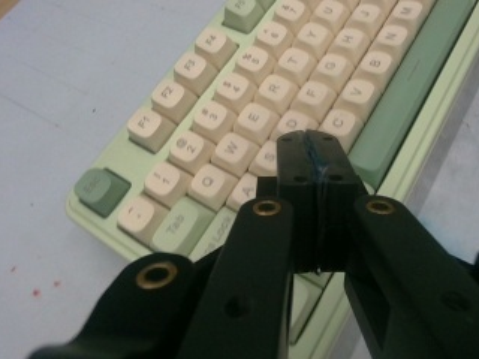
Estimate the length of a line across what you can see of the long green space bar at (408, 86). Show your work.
True size: about 1.8 cm
Edges: (393, 78), (427, 96)
Size in the image = sqrt((427 - 393)^2 + (96 - 78)^2) = 38 px
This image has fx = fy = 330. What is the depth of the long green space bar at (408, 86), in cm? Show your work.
Distance from the camera = focal length * true size / size in the image = 330 * 1.8 / 38 = 15.6 cm
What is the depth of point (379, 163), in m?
0.137
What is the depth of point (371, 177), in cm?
13.7
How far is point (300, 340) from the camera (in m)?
0.121
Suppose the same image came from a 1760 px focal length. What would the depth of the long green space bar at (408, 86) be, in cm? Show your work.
Distance from the camera = focal length * true size / size in the image = 1760 * 1.8 / 38 = 83.4 cm
